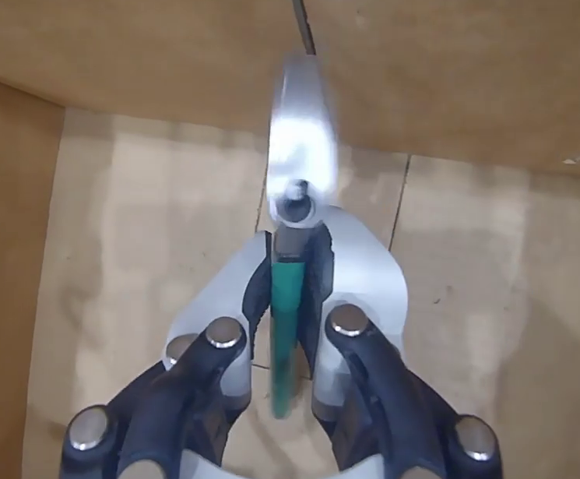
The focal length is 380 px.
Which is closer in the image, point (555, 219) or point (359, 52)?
point (359, 52)

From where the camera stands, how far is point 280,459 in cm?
17.8

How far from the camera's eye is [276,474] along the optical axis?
0.178 m

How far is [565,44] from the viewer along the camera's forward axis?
60mm

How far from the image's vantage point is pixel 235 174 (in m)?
0.174

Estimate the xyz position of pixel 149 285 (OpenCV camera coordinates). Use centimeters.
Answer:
(-7.2, 2.4, 18.6)

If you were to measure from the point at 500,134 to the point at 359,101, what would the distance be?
44 mm

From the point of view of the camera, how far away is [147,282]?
0.611ft

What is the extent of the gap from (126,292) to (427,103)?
163 millimetres

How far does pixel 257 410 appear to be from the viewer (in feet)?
0.588

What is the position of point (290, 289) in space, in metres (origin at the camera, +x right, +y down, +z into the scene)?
(-0.001, 0.016, 0.115)

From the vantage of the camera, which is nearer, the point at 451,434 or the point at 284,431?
the point at 451,434

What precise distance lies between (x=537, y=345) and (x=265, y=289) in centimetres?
12.3

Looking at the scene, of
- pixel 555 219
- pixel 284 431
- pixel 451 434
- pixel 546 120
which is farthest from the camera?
pixel 284 431

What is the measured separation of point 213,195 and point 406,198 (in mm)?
87

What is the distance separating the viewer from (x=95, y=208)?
0.622ft

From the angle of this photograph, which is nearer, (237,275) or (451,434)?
(451,434)

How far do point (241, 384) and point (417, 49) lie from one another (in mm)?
81

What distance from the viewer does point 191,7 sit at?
0.234 feet

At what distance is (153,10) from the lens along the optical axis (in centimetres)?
7.5

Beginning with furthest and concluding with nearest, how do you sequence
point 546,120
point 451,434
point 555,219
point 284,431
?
point 284,431, point 555,219, point 546,120, point 451,434

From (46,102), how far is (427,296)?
201 mm

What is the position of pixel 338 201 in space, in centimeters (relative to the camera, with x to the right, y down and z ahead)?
(1.9, -1.6, 16.6)
